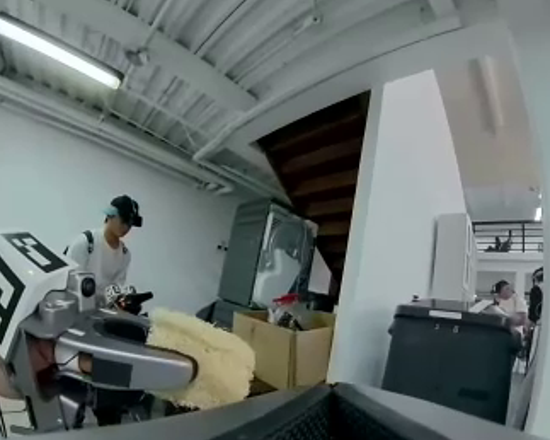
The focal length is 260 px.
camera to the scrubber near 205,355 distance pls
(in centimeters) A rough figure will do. 19 cm
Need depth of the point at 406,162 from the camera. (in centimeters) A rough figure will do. 155 cm
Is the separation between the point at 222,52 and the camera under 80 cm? No
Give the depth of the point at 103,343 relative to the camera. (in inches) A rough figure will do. 7 in
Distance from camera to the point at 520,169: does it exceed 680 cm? No
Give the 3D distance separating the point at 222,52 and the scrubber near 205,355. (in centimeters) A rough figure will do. 220 cm
